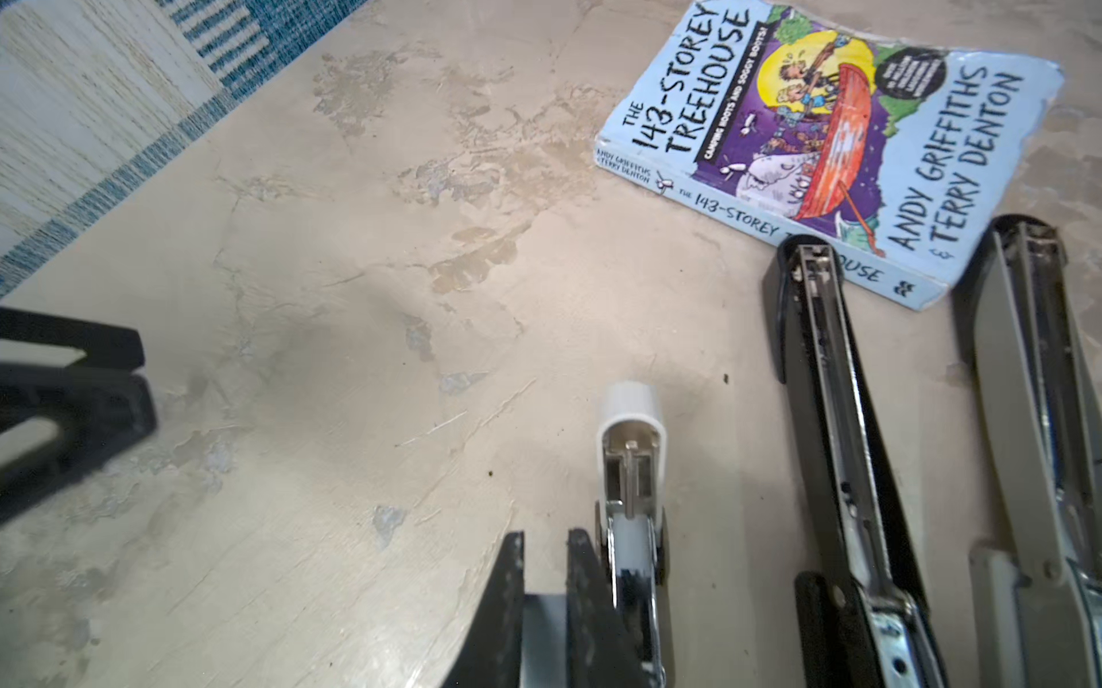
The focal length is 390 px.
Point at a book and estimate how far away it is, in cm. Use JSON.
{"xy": [798, 125], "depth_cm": 21.9}
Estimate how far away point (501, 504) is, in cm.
18.0
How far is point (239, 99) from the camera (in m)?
0.423
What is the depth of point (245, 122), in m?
0.355
